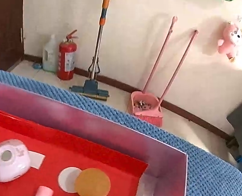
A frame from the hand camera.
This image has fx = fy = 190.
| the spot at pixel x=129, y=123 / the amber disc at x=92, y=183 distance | 12.9 cm. |
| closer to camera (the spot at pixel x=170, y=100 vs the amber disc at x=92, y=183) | The amber disc at x=92, y=183. |
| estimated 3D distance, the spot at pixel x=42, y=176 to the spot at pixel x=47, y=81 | 128.7 cm. |
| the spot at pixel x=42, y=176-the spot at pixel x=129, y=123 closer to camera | The spot at pixel x=42, y=176. |
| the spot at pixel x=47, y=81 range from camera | 135.7 cm. |
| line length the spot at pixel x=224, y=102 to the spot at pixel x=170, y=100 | 45.4 cm. |
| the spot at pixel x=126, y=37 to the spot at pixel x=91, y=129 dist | 113.0 cm. |
